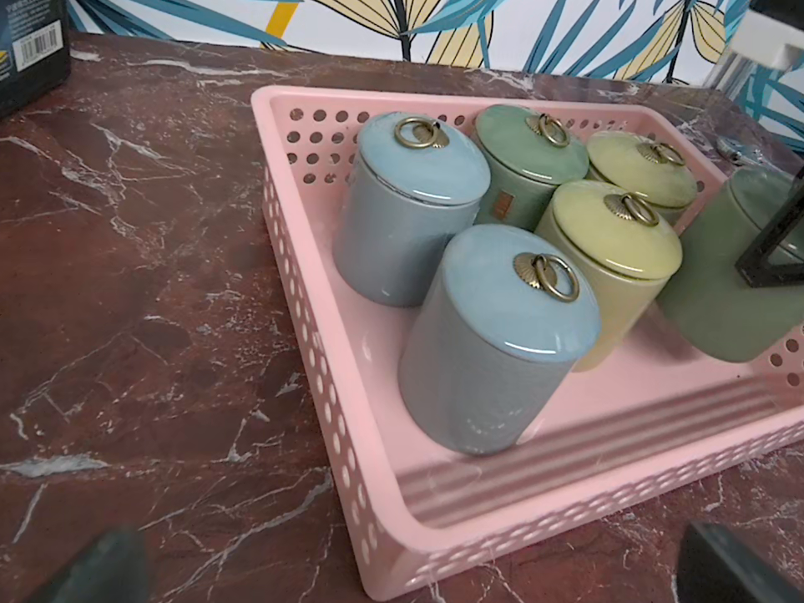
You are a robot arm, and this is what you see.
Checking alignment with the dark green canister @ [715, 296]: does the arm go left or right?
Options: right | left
right
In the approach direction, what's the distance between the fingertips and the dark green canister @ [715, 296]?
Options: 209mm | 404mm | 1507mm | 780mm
209mm
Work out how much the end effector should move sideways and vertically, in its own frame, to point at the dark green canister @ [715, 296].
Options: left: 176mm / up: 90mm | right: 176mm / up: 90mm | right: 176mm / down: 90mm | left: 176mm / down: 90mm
right: 176mm / down: 90mm
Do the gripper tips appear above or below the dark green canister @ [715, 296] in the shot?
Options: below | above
below
